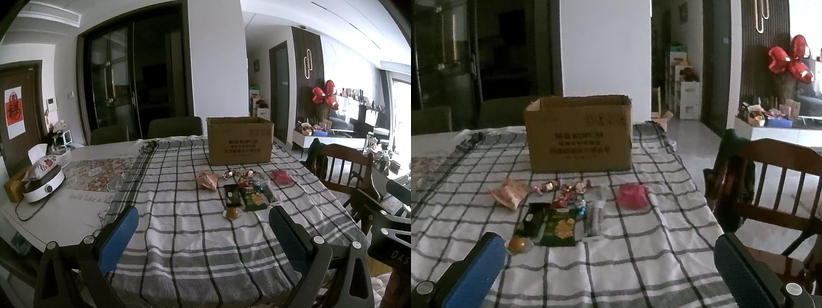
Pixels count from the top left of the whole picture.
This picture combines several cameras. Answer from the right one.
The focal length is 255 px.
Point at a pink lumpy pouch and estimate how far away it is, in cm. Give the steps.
Pixel: (632, 196)
Endpoints: (615, 197), (648, 197)
Size in the image = 648 − 615 = 33 px
Actual size ≈ 5.9 cm
Distance from the camera = focal length × actual size / size in the image = 255 × 5.9 / 33 = 45.6 cm
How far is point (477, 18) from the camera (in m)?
1.572
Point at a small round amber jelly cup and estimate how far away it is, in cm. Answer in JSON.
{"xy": [518, 245], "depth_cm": 34.4}
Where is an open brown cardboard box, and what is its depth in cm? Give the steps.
Pixel: (579, 138)
Endpoints: (526, 135), (631, 132)
Size in the image = √((631 − 526)² + (135 − 132)²) = 105 px
Actual size ≈ 23.1 cm
Distance from the camera = focal length × actual size / size in the image = 255 × 23.1 / 105 = 56.1 cm
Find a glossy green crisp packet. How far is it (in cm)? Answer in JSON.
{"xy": [560, 227], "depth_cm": 38.3}
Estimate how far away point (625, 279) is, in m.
0.297
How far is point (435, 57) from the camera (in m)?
1.653
